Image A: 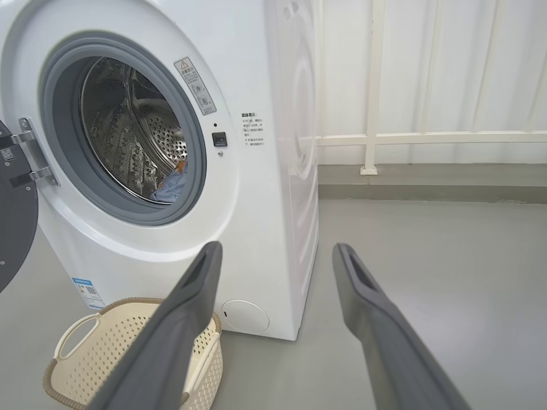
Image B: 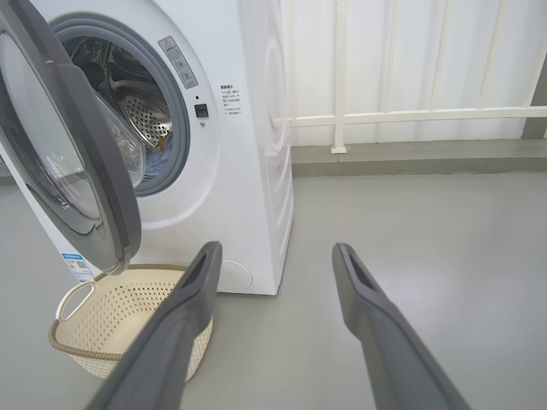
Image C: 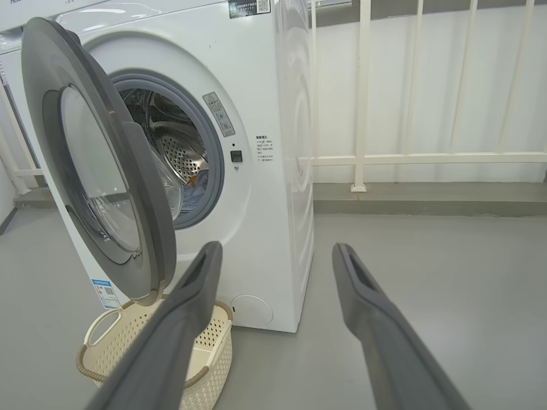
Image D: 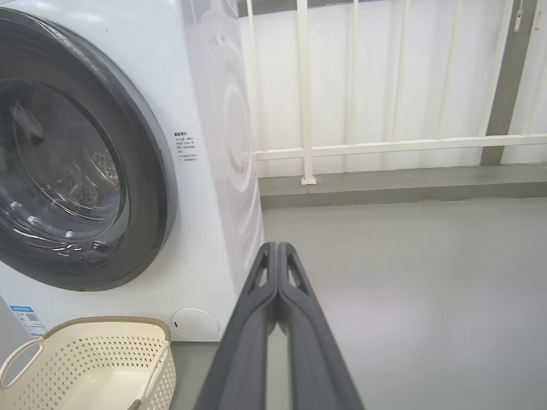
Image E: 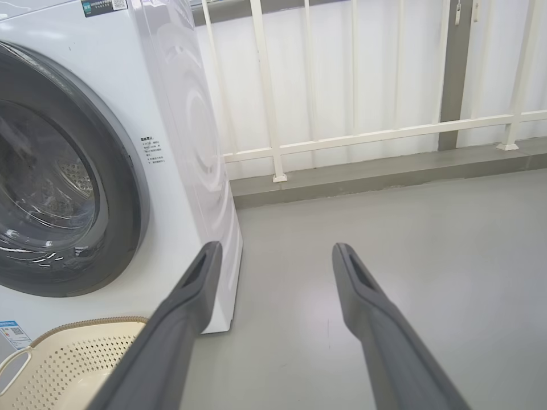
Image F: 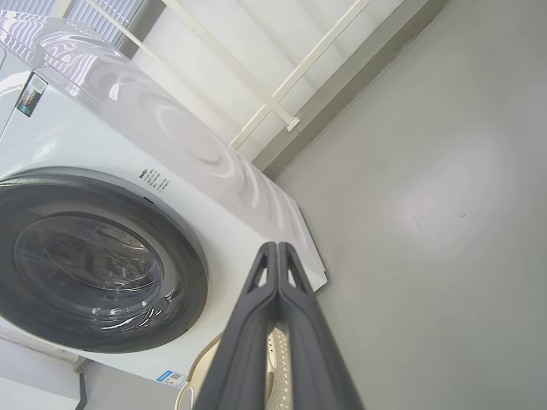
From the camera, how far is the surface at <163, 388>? 93.6 centimeters, roughly.
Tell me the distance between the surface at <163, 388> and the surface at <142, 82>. About 95.6 centimeters.
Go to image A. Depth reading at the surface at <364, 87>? Approximately 102.6 centimeters.
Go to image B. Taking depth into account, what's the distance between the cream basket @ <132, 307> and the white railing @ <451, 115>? ~127.8 centimeters
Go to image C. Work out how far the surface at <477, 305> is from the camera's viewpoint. Close to 70.1 centimeters.
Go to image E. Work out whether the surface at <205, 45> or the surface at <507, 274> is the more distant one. Probably the surface at <205, 45>.
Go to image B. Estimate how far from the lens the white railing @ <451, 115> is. Approximately 110.8 centimeters.
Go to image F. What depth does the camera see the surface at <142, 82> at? Looks like 62.3 centimeters.
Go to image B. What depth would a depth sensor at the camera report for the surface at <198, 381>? The depth is 50.4 centimeters.
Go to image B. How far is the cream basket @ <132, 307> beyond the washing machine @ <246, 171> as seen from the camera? It's 15.3 centimeters farther away.
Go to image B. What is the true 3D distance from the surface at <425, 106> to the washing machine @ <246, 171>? Somewhere around 99.3 centimeters.
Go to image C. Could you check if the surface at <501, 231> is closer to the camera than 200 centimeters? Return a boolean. true
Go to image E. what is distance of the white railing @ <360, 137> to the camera 122.9 centimeters, roughly.
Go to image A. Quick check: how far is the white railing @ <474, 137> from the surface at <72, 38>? roughly 118.8 centimeters
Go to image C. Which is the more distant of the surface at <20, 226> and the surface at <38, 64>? the surface at <20, 226>
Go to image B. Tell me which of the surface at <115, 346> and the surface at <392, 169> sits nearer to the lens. I'd say the surface at <115, 346>.
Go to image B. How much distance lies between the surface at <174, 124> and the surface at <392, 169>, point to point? They're about 99.8 centimeters apart.
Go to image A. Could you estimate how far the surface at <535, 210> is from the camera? 96.2 centimeters from the camera.
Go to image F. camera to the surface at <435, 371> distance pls The depth is 40.7 centimeters.
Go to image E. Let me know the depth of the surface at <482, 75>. I'd estimate 115.1 centimeters.
